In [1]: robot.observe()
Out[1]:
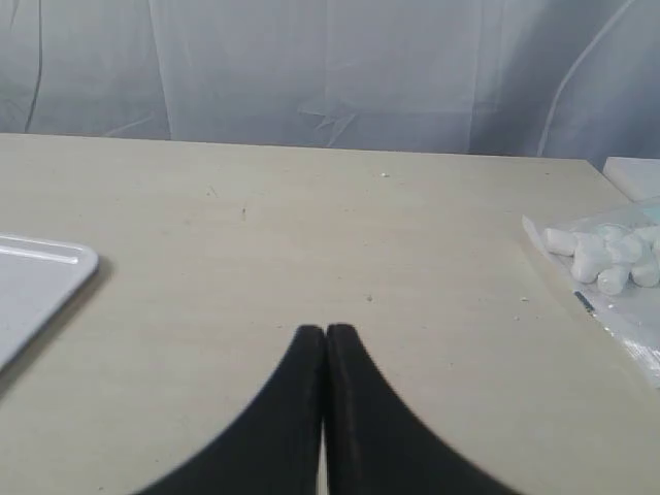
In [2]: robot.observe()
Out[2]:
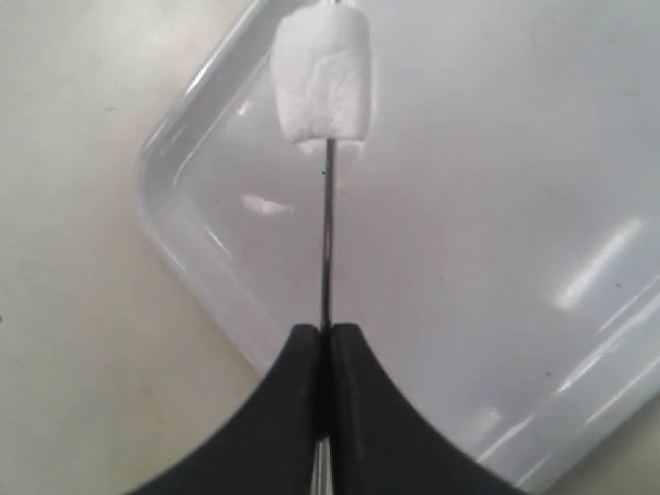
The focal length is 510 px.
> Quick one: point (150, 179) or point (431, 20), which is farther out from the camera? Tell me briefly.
Point (150, 179).
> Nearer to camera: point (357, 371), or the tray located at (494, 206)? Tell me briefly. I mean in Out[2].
Looks like point (357, 371).
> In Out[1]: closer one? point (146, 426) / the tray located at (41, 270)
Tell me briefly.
Point (146, 426) is nearer the lens.
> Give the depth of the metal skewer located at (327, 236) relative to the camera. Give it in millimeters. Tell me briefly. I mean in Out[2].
200 mm.
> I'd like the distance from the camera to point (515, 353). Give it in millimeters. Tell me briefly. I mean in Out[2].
Estimated at 174 mm.
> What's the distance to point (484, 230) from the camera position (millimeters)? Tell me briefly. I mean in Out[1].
The depth is 517 mm.
